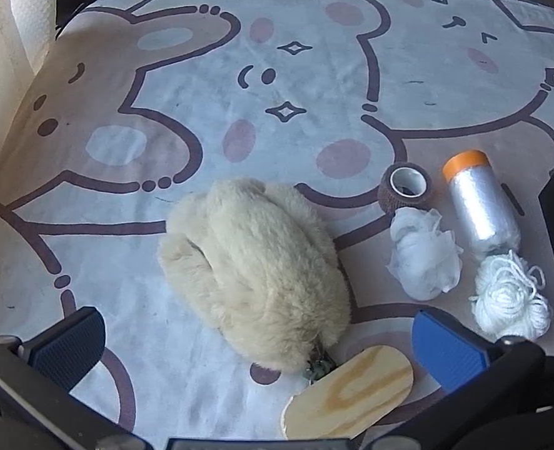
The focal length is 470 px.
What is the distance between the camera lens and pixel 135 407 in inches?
11.87

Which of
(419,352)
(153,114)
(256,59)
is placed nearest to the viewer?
(419,352)

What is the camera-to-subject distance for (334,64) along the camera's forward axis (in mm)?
477

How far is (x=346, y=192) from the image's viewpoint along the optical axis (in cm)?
39.1

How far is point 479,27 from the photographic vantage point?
52.4 centimetres

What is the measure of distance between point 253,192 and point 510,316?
200 millimetres

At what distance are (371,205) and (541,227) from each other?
6.31 inches

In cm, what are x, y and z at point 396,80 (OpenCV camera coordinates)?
(12.7, -15.1, 46.5)

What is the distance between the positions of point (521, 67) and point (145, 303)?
0.491m

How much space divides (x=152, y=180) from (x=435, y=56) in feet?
1.119

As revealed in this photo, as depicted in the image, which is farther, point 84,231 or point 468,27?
point 468,27

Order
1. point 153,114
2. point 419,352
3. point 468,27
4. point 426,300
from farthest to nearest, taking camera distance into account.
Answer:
point 468,27
point 153,114
point 426,300
point 419,352

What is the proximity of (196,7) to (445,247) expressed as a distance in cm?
42.8

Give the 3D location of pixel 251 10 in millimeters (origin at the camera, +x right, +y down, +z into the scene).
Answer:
(-30, -264, 532)

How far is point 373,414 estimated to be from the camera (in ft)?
0.913

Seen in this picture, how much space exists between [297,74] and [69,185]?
25.5 centimetres

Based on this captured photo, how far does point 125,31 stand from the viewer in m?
0.524

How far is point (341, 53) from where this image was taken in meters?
0.489

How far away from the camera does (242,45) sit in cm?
49.7

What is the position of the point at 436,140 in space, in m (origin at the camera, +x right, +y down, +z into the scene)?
(0.153, -0.079, 0.421)

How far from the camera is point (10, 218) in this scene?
0.391 metres

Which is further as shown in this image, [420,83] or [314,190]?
[420,83]

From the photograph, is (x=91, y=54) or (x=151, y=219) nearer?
(x=151, y=219)
